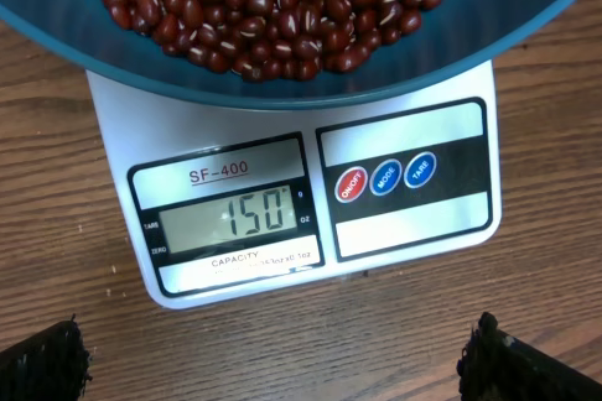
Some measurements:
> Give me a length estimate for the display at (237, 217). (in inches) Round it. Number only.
2
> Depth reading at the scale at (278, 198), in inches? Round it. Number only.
6
